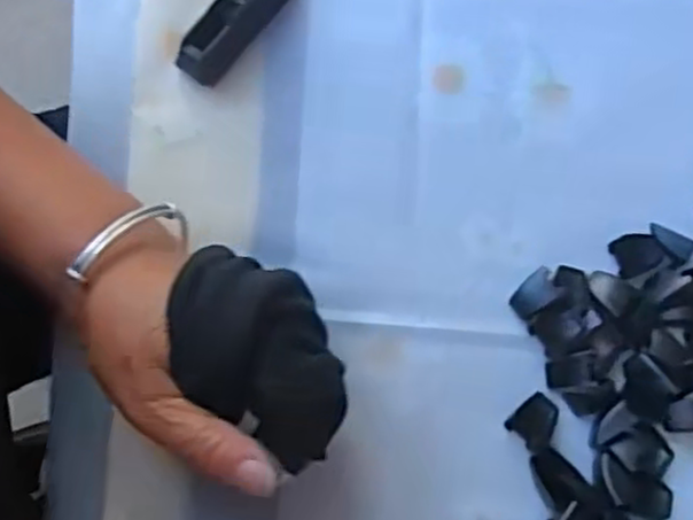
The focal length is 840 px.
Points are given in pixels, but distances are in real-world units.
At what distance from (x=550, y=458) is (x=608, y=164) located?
145 millimetres

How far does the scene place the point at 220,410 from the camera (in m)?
0.305

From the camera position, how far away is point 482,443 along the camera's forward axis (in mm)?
371

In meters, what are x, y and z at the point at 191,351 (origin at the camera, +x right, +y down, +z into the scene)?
(-0.056, 0.033, 0.301)

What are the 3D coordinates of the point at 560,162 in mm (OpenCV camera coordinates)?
(103, -47, 412)

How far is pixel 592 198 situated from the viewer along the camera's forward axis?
40.7 centimetres

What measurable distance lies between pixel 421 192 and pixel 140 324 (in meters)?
0.156

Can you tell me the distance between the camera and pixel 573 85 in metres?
0.423

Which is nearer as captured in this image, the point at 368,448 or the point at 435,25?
the point at 368,448

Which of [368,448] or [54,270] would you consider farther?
[368,448]

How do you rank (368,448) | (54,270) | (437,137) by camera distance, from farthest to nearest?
(437,137), (368,448), (54,270)

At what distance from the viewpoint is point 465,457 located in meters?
0.370

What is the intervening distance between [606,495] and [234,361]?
17.4cm

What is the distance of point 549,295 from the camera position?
385 mm

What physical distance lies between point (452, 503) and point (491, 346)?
72 millimetres

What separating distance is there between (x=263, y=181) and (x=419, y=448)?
141 millimetres

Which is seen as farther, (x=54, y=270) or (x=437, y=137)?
(x=437, y=137)

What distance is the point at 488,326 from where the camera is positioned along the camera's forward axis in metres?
0.387

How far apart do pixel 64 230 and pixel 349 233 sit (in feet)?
0.421

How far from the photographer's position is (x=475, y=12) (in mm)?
427

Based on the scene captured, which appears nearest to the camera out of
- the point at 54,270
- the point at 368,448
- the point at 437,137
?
the point at 54,270

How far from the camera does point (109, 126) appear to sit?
479 mm

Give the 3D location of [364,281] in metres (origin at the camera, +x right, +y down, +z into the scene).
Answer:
(0.008, 0.010, 0.387)
